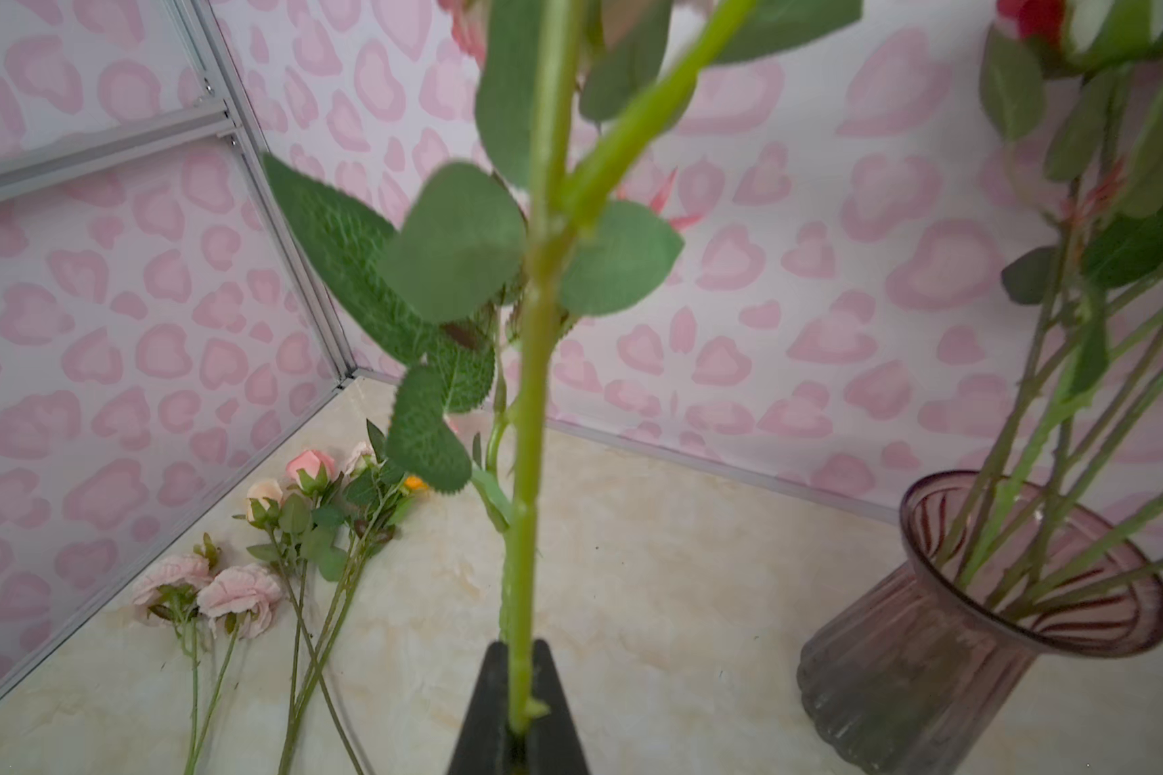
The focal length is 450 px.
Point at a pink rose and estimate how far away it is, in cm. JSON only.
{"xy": [244, 590], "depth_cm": 47.7}
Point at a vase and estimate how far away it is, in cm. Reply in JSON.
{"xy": [912, 667], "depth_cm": 27.3}
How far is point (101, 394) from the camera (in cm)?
56.5
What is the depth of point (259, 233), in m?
0.69
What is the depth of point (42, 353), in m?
0.51
